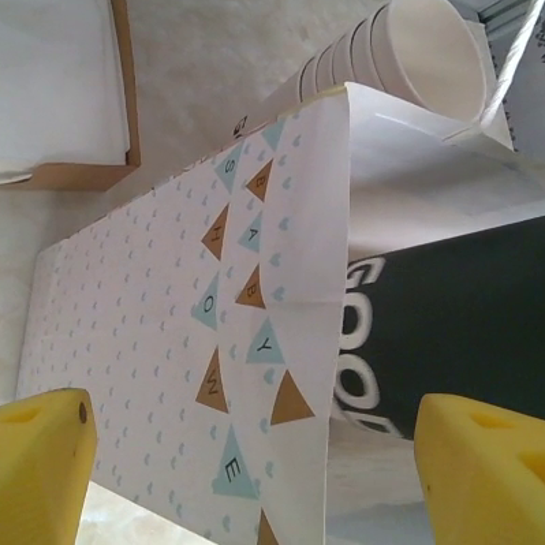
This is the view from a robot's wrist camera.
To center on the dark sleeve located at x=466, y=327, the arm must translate right.
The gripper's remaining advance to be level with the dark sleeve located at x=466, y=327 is 5.2 cm.
